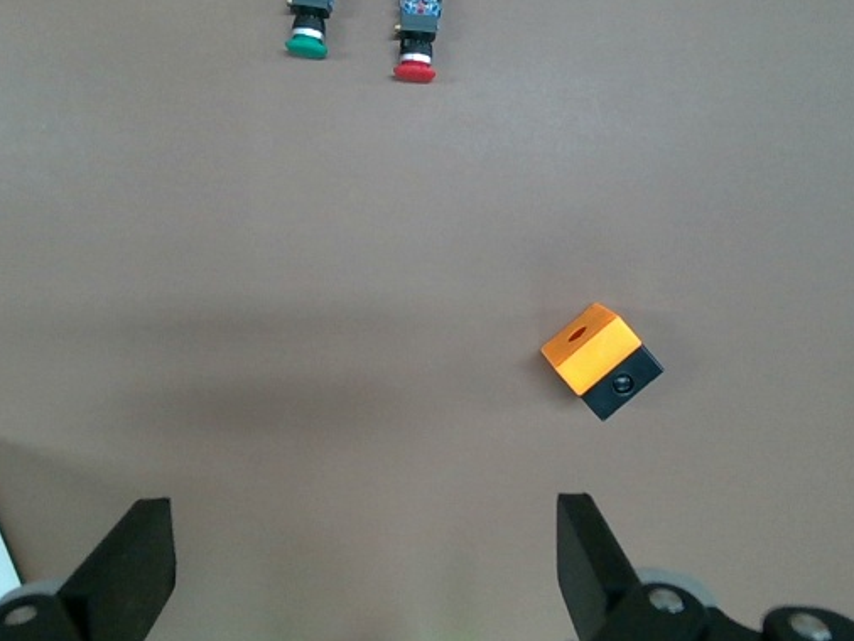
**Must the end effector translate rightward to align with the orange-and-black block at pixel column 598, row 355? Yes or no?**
yes

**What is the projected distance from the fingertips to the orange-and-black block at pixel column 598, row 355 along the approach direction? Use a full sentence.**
The remaining forward travel before the fingers are even with the orange-and-black block at pixel column 598, row 355 is 39.9 centimetres.

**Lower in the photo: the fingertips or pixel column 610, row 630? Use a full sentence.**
Pixel column 610, row 630 is lower in the photo.

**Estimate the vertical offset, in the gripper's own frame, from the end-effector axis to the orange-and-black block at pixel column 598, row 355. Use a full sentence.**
In the end effector's frame, the vertical correction needed to align with the orange-and-black block at pixel column 598, row 355 is 6.2 centimetres down.

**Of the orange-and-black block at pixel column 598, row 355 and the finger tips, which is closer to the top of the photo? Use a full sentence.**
The orange-and-black block at pixel column 598, row 355 is closer to the top edge than the finger tips.

